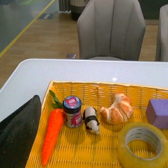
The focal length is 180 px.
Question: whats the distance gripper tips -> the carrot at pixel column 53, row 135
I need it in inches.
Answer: roughly 14.7 in

